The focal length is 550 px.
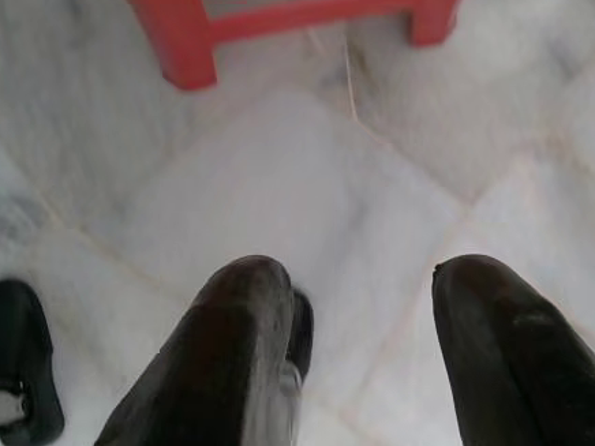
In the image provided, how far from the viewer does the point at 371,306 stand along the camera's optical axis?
647 millimetres

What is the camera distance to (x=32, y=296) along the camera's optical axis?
0.650 m

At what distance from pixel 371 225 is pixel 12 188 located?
1.386 feet

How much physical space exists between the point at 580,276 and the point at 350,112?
1.133ft

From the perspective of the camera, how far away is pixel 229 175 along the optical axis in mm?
653

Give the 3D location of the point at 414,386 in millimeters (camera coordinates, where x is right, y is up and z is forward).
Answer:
(140, -197, 644)

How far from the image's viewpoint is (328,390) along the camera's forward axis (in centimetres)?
64.6

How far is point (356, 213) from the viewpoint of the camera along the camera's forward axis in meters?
0.649

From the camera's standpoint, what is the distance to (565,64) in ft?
2.124

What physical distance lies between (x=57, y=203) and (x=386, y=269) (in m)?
0.394

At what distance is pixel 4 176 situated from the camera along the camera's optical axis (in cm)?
65.9

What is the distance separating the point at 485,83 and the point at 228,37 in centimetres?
31.3

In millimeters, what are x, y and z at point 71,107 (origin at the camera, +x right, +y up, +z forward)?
(-263, 135, 658)

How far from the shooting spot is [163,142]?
0.655 m

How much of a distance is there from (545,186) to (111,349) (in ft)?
1.824

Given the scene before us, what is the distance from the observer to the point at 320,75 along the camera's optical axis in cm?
65.2

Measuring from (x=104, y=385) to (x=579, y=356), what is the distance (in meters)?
0.671

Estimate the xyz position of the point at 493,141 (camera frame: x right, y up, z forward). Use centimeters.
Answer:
(23.6, 9.9, 64.8)
